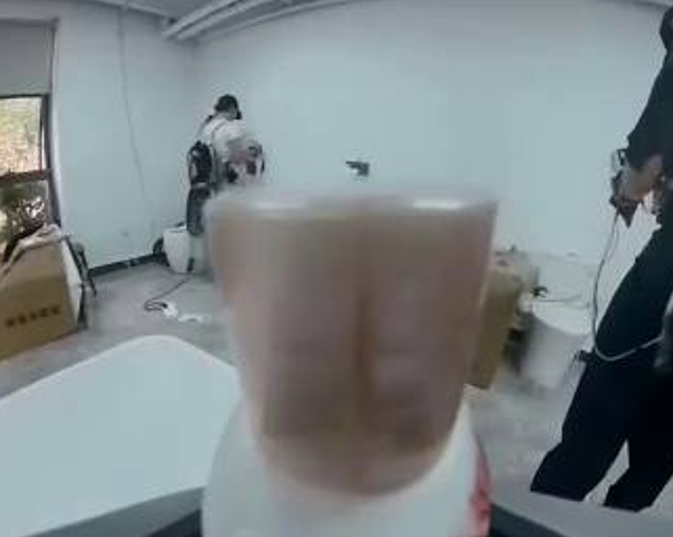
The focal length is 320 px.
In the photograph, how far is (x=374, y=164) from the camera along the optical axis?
2.539 meters

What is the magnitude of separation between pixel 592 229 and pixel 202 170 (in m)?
3.058

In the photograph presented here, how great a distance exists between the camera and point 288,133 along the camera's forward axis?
291.7 cm

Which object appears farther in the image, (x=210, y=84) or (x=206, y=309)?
(x=210, y=84)

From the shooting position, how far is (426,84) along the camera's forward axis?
2196mm

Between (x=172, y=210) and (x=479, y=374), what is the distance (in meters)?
3.660

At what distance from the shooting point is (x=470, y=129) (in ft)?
6.885

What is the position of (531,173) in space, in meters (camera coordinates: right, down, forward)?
(1.298, -0.683, 1.934)

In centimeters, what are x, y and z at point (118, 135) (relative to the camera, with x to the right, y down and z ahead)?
(-224.4, -146.0, 289.5)

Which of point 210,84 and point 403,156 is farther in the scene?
point 210,84

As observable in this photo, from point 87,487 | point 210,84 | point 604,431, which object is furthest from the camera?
point 210,84

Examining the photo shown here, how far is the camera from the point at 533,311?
64.07 inches

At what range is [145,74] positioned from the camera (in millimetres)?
2943

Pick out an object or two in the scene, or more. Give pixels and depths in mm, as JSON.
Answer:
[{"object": "bottle", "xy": [349, 428], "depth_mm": 60}]

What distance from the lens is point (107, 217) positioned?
9.810ft

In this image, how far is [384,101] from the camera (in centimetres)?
238.7

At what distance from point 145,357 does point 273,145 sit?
2.738m

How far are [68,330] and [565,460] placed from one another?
2677 mm
